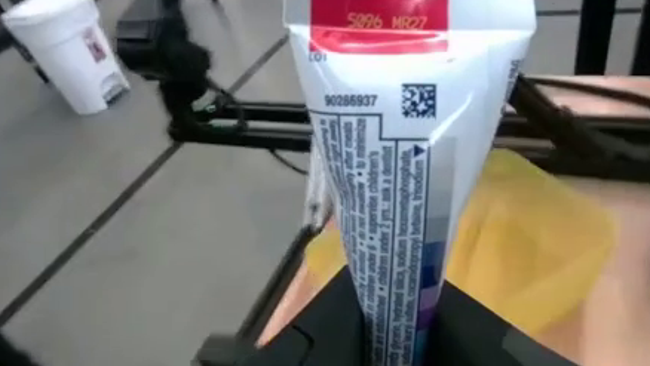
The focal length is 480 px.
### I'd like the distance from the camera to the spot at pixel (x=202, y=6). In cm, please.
around 387 cm

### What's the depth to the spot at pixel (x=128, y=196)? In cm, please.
around 221 cm

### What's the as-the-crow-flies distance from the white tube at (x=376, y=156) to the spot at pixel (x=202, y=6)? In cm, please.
around 416 cm

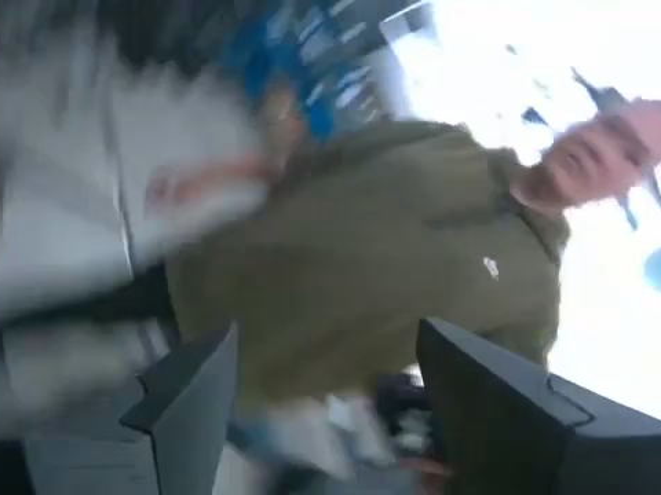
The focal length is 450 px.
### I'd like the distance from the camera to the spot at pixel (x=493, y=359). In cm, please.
around 8 cm

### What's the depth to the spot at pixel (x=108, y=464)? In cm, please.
around 4 cm

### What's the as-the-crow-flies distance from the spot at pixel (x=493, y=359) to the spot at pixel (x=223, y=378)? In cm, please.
around 5 cm

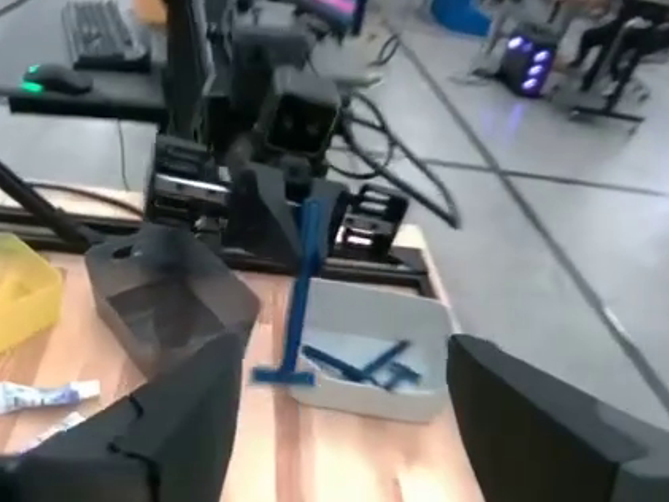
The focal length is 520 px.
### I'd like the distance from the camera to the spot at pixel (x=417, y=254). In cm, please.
around 85 cm

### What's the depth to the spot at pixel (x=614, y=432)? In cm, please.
around 7 cm

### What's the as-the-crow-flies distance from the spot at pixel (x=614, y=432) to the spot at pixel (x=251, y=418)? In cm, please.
around 53 cm

